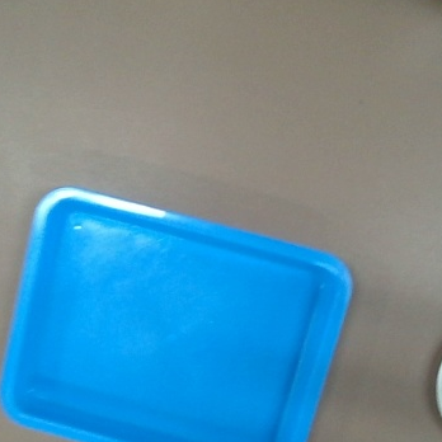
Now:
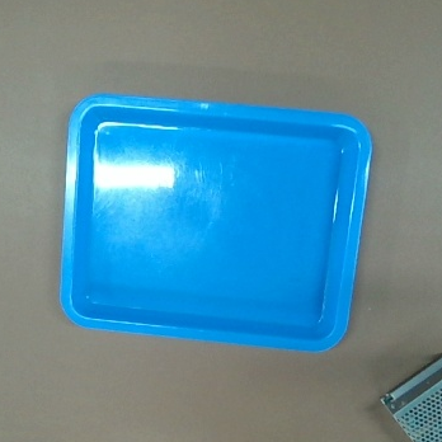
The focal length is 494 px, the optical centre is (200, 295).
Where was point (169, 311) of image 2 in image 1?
[114, 419]
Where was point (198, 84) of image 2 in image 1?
[181, 191]
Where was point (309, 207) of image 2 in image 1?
[277, 337]
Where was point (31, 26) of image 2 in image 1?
[13, 99]
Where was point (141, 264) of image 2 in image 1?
[92, 366]
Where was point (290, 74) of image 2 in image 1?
[279, 197]
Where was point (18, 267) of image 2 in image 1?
out of view
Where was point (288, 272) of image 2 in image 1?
[246, 399]
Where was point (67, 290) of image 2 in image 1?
[7, 384]
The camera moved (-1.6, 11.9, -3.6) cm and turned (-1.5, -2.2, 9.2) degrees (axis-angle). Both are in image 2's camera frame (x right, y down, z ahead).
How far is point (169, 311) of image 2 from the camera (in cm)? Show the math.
Match in image 1: (114, 419)
Lens distortion: small
With the camera's turn undone = (114, 419) rotated by (1.5, 2.2, -9.2) degrees = (153, 415)
Shift in y = 415 - 311 = 104 px
Pixels from centre = 415 - 295 = 120 px
Depth = (focal length * move down - pixels from centre * move ahead) / shift = (494 * 11.9 - 120 * (-3.6)) / 104 = (5878.6 - (-432)) / 104 = 6310.6 / 104 = 60.7 cm
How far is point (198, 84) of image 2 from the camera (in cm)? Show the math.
Match in image 1: (181, 191)
Lens distortion: small
With the camera's turn undone = (181, 191) rotated by (1.5, 2.2, -9.2) degrees = (182, 181)
Shift in y = 181 - 84 = 97 px
Pixels from centre = 181 - 295 = -114 px
Depth = (focal length * move down - pixels from centre * move ahead) / shift = (494 * 11.9 - (-114) * (-3.6)) / 97 = (5878.6 - 410.4) / 97 = 5468.2 / 97 = 56.4 cm
